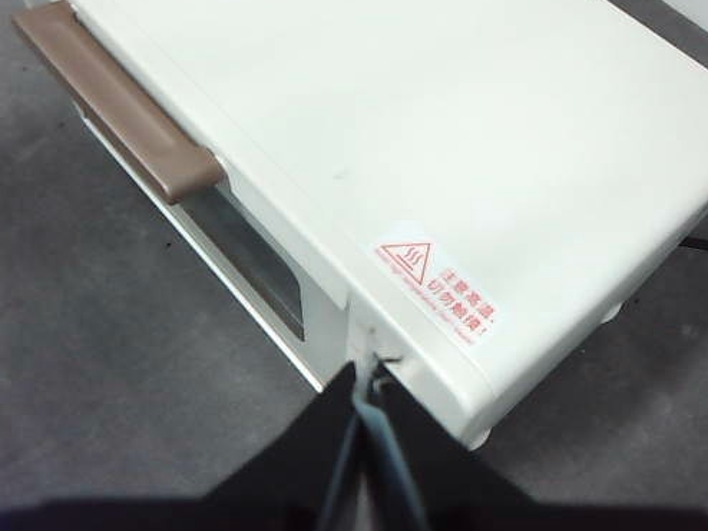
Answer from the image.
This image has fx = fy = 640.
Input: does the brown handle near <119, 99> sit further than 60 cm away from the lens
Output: nope
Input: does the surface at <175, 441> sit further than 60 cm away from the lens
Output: nope
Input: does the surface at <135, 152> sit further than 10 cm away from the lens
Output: yep
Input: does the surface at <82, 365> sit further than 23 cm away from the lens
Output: yep
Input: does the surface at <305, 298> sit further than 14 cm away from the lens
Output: yep
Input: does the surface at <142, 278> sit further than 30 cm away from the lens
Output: yep
